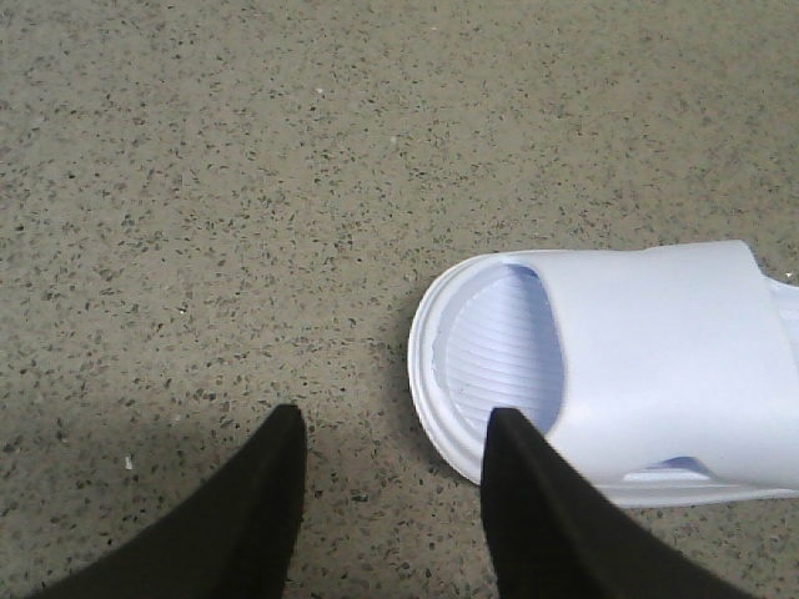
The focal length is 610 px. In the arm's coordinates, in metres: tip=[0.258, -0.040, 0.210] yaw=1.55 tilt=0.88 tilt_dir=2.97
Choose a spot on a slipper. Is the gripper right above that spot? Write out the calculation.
Slipper: pixel (651, 361)
Where the gripper would land: (331, 521)
Offset right in the picture ≈ 0.096 m
Offset up in the picture ≈ 0.048 m
Picture right, in the arm's axes = (cos(yaw), sin(yaw)) = (cos(1.55), sin(1.55)) = (0.021, 1.000)
Picture up, in the arm's axes = (-sin(yaw), cos(yaw)) = (-1.000, 0.021)
Move = offset right × picture right + offset up × picture up = 0.096 × (0.021, 1.000) + 0.048 × (-1.000, 0.021) = (-0.046, 0.097) m
New position = tip + move = (0.258, -0.040) + (-0.046, 0.097) = (0.212, 0.057) m
Distance to move = √((-0.046)² + 0.097²) = 0.107 m
Lined up (within 0.02 m)? 0.107 ≥ 0.02, so no
